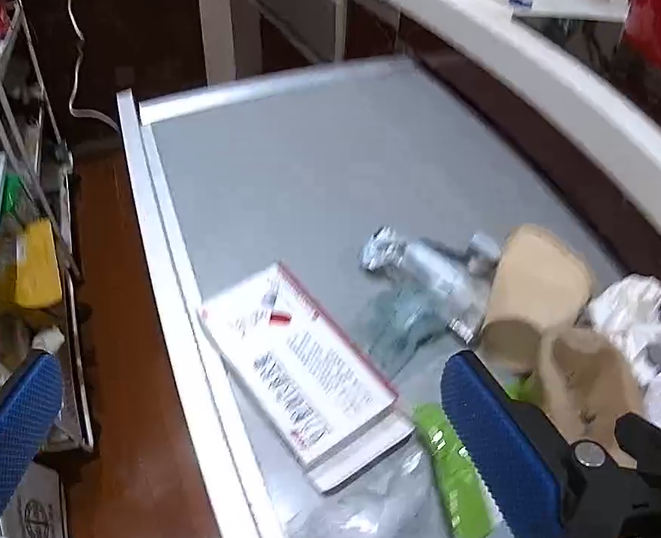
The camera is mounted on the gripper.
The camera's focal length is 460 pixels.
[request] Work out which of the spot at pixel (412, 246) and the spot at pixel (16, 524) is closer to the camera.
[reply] spot at pixel (412, 246)
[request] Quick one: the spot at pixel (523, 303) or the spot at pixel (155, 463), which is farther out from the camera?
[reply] spot at pixel (155, 463)
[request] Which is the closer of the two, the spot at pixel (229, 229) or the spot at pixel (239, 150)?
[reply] spot at pixel (229, 229)
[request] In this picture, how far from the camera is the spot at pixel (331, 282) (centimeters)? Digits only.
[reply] 34.2
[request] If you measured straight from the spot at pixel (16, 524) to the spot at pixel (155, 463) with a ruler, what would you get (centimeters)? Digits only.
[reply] 37.8
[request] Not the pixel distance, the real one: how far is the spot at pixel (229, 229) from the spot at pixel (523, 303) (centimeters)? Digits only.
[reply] 23.1
